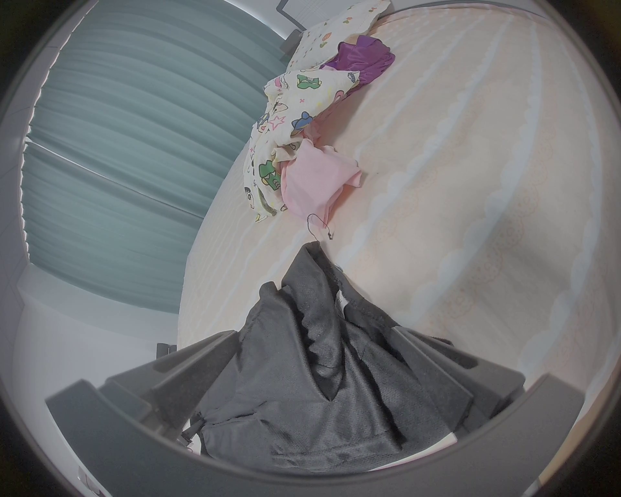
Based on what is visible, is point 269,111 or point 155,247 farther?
point 155,247

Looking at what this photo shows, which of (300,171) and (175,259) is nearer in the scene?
(300,171)

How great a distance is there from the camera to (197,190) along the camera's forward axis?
127.6 centimetres

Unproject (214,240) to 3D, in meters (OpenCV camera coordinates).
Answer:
(-0.368, -0.034, 0.592)

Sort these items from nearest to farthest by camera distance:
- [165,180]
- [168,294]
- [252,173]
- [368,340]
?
1. [368,340]
2. [252,173]
3. [165,180]
4. [168,294]

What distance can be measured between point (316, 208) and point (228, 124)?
4.852 ft

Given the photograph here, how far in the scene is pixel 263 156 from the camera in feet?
0.68

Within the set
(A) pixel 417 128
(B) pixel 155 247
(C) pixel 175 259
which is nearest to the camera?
(A) pixel 417 128

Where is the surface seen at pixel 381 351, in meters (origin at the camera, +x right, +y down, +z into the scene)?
(0.047, 0.066, 0.094)

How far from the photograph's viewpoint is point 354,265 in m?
0.15

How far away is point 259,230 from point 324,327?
0.765 feet

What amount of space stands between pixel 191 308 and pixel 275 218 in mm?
628

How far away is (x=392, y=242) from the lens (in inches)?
4.98

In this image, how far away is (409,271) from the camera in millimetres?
111

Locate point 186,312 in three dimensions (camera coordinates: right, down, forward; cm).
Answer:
(-60.5, 30.8, 67.8)

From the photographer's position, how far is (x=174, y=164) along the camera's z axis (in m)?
1.06

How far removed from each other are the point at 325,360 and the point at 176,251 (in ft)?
6.63

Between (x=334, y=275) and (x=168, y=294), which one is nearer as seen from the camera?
(x=334, y=275)

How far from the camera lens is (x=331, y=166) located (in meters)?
0.16

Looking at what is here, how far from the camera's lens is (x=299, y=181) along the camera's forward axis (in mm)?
187

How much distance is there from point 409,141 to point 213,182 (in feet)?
5.21

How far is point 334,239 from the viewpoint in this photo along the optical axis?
0.565 ft

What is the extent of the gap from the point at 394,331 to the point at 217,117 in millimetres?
1624
